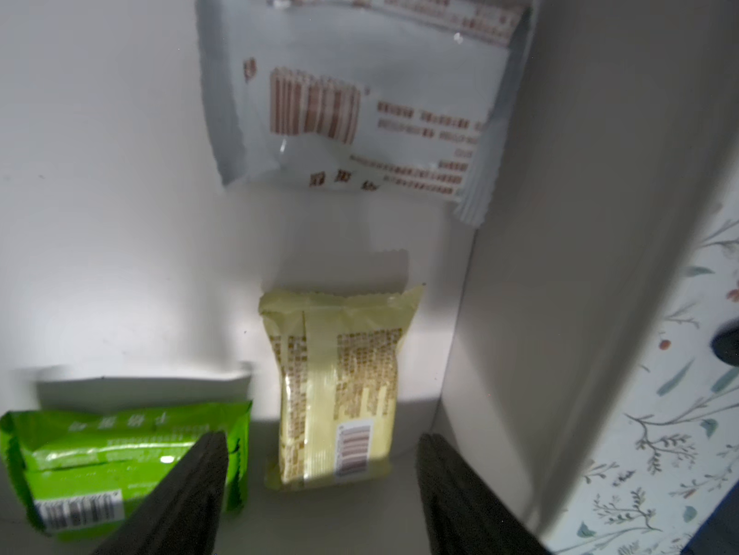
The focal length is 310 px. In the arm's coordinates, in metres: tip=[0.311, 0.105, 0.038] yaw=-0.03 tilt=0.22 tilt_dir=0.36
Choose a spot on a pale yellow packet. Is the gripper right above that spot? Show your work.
Pale yellow packet: pixel (337, 375)
Spot straight below the gripper: (320, 412)
Gap right in the picture ≈ 0.007 m
Gap up in the picture ≈ 0.013 m
Picture right, in the arm's axes = (cos(yaw), sin(yaw)) = (cos(-0.03), sin(-0.03)) = (1.000, -0.030)
Picture up, in the arm's axes = (-sin(yaw), cos(yaw)) = (0.030, 1.000)
Move = gap right × picture right + gap up × picture up = 0.007 × (1.000, -0.030) + 0.013 × (0.030, 1.000) = (0.007, 0.013) m
Goal = tip + move = (0.311, 0.105) + (0.007, 0.013) = (0.318, 0.118) m
Distance to move = √(0.007² + 0.013²) = 0.015 m
Lined up (within 0.02 m)? 0.015 < 0.02, so yes
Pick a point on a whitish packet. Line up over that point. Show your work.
Whitish packet: pixel (352, 110)
Spot straight below the gripper: (320, 412)
Gap right in the picture ≈ 0.007 m
Gap up in the picture ≈ 0.088 m
Picture right, in the arm's axes = (cos(yaw), sin(yaw)) = (cos(-0.03), sin(-0.03)) = (1.000, -0.030)
Picture up, in the arm's axes = (-sin(yaw), cos(yaw)) = (0.030, 1.000)
Move = gap right × picture right + gap up × picture up = 0.007 × (1.000, -0.030) + 0.088 × (0.030, 1.000) = (0.010, 0.088) m
Goal = tip + move = (0.311, 0.105) + (0.010, 0.088) = (0.321, 0.193) m
Distance to move = √(0.010² + 0.088²) = 0.089 m
Lined up already (within 0.02 m)? 0.089 ≥ 0.02, so no
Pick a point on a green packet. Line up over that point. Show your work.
Green packet: pixel (112, 447)
Spot straight below the gripper: (320, 412)
Gap right in the picture ≈ -0.065 m
Gap up in the picture ≈ -0.002 m
Picture right, in the arm's axes = (cos(yaw), sin(yaw)) = (cos(-0.03), sin(-0.03)) = (1.000, -0.030)
Picture up, in the arm's axes = (-sin(yaw), cos(yaw)) = (0.030, 1.000)
Move = gap right × picture right + gap up × picture up = -0.065 × (1.000, -0.030) + (-0.002) × (0.030, 1.000) = (-0.065, 0.000) m
Goal = tip + move = (0.311, 0.105) + (-0.065, 0.000) = (0.246, 0.105) m
Distance to move = √((-0.065)² + 0.000²) = 0.065 m
Lined up already (within 0.02 m)? 0.065 ≥ 0.02, so no
